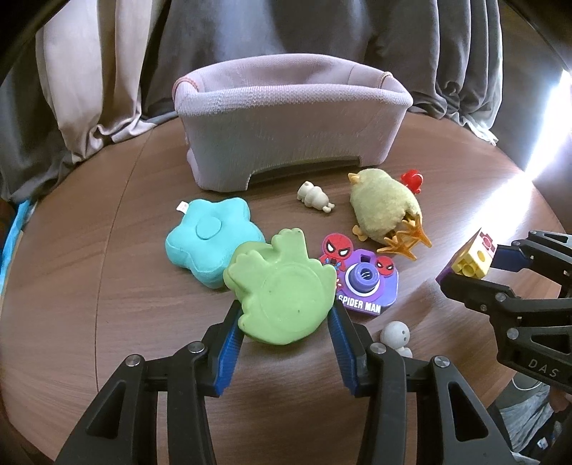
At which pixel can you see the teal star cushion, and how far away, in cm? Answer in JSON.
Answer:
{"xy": [211, 240], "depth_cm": 15.1}

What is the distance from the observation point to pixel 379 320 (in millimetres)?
141

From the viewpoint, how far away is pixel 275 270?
95 millimetres

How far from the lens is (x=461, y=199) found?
219 mm

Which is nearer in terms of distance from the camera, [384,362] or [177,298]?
[384,362]

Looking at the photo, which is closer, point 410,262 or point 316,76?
point 410,262

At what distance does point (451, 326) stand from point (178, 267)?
0.23 meters

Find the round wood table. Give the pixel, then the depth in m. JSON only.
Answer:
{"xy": [107, 286], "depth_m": 0.154}

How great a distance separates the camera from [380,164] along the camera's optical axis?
247mm

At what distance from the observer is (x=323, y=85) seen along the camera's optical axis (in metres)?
0.13

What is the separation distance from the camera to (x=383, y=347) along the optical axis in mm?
74

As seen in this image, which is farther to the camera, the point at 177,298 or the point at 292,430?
the point at 177,298

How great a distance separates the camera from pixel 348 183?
0.22 meters

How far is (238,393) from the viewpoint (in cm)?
11.5

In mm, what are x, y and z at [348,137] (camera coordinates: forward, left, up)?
(186, -58, 106)

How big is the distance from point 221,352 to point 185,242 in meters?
0.10

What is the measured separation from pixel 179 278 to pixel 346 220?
0.15 meters

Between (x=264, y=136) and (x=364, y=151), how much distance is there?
115mm

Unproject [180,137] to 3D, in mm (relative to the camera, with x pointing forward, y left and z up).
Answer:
(301, 177, 183)
